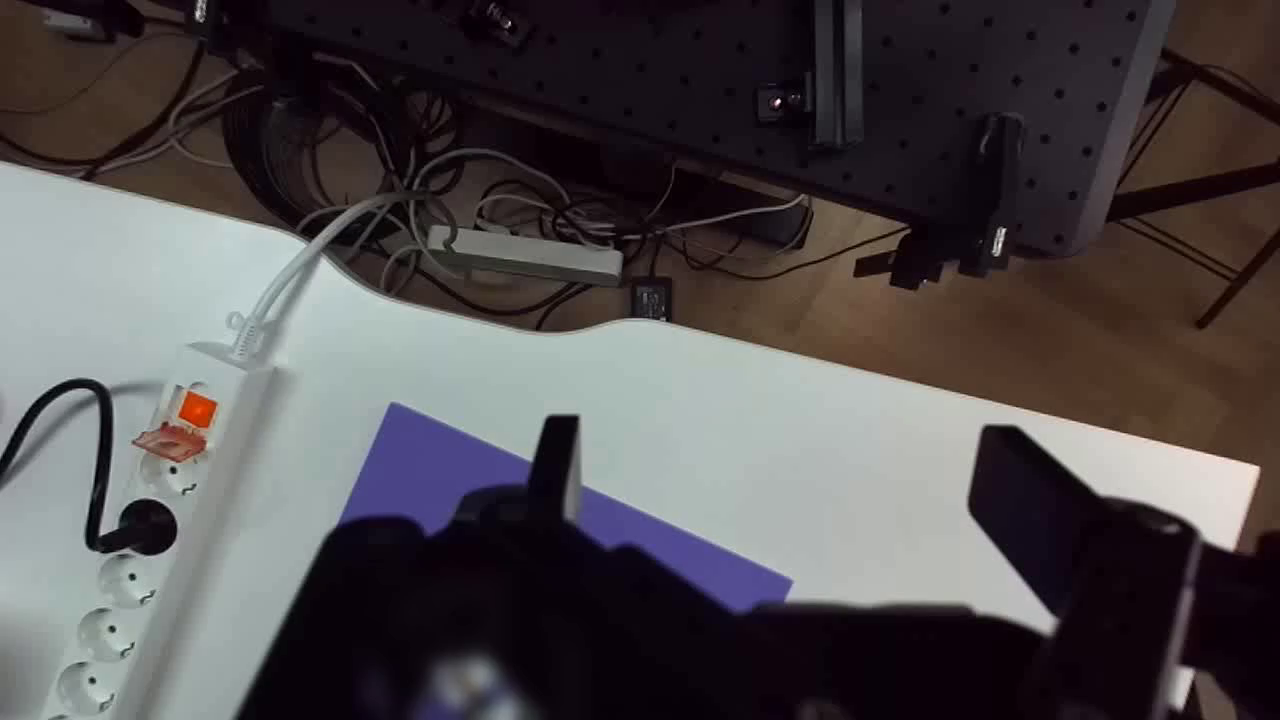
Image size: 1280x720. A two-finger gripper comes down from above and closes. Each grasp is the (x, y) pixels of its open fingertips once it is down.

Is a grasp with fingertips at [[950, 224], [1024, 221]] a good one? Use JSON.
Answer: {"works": true}

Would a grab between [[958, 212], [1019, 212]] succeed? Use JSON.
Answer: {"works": true}

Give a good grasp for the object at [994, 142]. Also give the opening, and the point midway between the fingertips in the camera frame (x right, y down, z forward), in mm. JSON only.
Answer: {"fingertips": [[964, 193], [1022, 198]], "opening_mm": 40, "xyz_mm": [240, -115, 504]}

